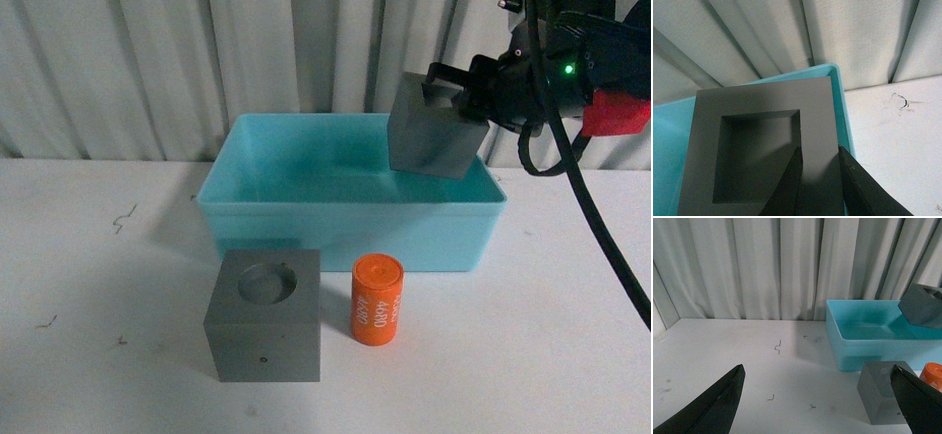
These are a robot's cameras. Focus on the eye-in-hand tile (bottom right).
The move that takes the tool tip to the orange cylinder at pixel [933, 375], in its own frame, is 0.249 m to the right, 0.178 m down and 0.171 m forward.
